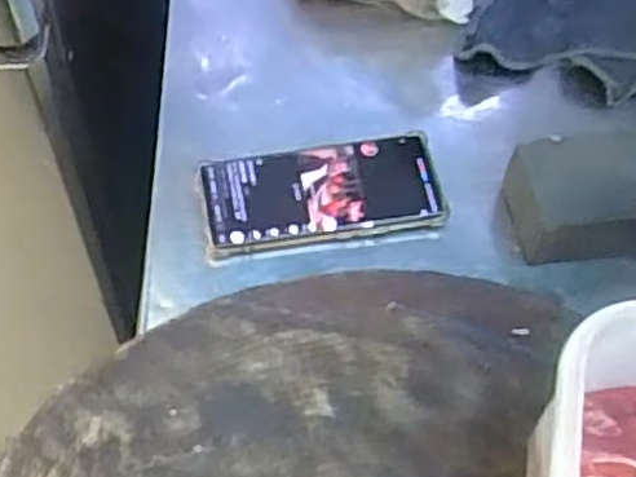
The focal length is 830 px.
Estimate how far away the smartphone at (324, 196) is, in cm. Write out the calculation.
Opposite edges: (205, 212), (437, 180)
True size across the line of sight ~ 16.4 cm
Size in pixels = sqrt((437 - 205)**2 + (212 - 180)**2) = 234 px
Distance = focal length * true size / size in pixels = 830 * 16.4 / 234 = 58.2 cm
